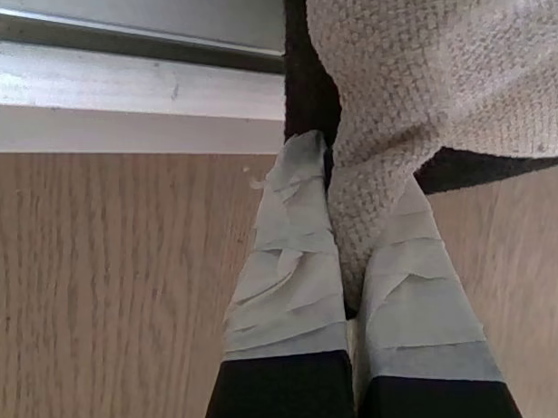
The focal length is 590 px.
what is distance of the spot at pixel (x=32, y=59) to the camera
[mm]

162 millimeters.

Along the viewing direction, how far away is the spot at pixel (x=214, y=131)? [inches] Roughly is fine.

8 inches.

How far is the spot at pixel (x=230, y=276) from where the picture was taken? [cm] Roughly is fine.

33 centimeters.

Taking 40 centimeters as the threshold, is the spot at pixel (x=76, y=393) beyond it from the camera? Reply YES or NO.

NO.

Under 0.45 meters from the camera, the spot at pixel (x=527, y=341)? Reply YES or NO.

NO.

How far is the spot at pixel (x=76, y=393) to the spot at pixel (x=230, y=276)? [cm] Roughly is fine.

10 centimeters.

